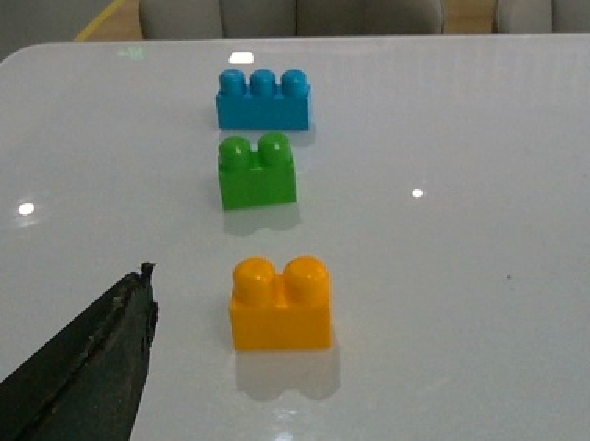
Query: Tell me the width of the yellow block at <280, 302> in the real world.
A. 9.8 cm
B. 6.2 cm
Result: B. 6.2 cm
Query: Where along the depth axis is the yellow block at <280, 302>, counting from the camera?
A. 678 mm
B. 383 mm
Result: B. 383 mm
